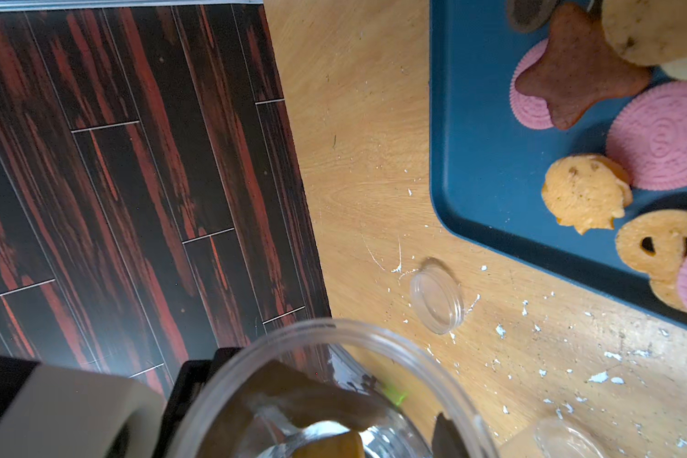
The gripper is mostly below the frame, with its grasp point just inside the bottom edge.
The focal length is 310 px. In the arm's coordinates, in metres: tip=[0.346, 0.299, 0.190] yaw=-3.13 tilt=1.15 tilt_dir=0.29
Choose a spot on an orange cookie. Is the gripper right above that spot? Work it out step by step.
Orange cookie: at (586, 188)
Spot straight below the gripper: (652, 271)
Error right in the picture ≈ -0.041 m
Error up in the picture ≈ 0.023 m
Picture right, in the arm's axes = (cos(yaw), sin(yaw)) = (cos(-3.13), sin(-3.13)) = (-1.000, -0.012)
Picture up, in the arm's axes = (-sin(yaw), cos(yaw)) = (0.012, -1.000)
Move = error right × picture right + error up × picture up = -0.041 × (-1.000, -0.012) + 0.023 × (0.012, -1.000) = (0.041, -0.023) m
New position = tip + move = (0.346, 0.299) + (0.041, -0.023) = (0.387, 0.276) m
Length of the move = √(0.041² + (-0.023)²) = 0.047 m
Lined up (within 0.02 m)? 0.047 ≥ 0.02, so no
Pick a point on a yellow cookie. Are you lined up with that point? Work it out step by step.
Yellow cookie: at (659, 26)
Spot straight below the gripper: (652, 271)
Error right in the picture ≈ -0.047 m (as if seen from straight overhead; perspective puts the point's pixel right of the landing spot)
Error up in the picture ≈ 0.088 m
Picture right, in the arm's axes = (cos(yaw), sin(yaw)) = (cos(-3.13), sin(-3.13)) = (-1.000, -0.012)
Picture up, in the arm's axes = (-sin(yaw), cos(yaw)) = (0.012, -1.000)
Move = error right × picture right + error up × picture up = -0.047 × (-1.000, -0.012) + 0.088 × (0.012, -1.000) = (0.048, -0.087) m
New position = tip + move = (0.346, 0.299) + (0.048, -0.087) = (0.394, 0.212) m
Length of the move = √(0.048² + (-0.087)²) = 0.099 m
Lined up (within 0.02 m)? 0.099 ≥ 0.02, so no
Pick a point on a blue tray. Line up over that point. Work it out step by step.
Blue tray: at (491, 157)
Spot straight below the gripper: (652, 271)
Error right in the picture ≈ -0.110 m
Error up in the picture ≈ 0.010 m
Picture right, in the arm's axes = (cos(yaw), sin(yaw)) = (cos(-3.13), sin(-3.13)) = (-1.000, -0.012)
Picture up, in the arm's axes = (-sin(yaw), cos(yaw)) = (0.012, -1.000)
Move = error right × picture right + error up × picture up = -0.110 × (-1.000, -0.012) + 0.010 × (0.012, -1.000) = (0.110, -0.009) m
New position = tip + move = (0.346, 0.299) + (0.110, -0.009) = (0.456, 0.290) m
Length of the move = √(0.110² + (-0.009)²) = 0.110 m
Lined up before moving (within 0.02 m)? 0.110 ≥ 0.02, so no
